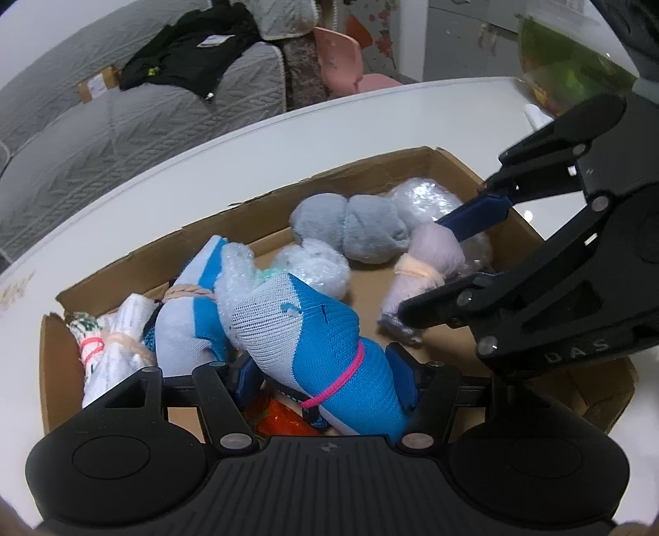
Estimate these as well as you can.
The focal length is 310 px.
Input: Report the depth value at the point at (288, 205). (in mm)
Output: About 186 mm from the camera.
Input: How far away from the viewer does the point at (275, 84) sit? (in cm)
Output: Its depth is about 71.9 cm.
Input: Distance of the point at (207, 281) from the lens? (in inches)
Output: Roughly 5.4 in.
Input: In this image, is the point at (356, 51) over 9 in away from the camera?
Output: yep
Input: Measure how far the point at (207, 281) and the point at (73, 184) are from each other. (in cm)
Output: It's about 78.0 cm.
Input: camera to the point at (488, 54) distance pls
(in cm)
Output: That's 76.2 cm.
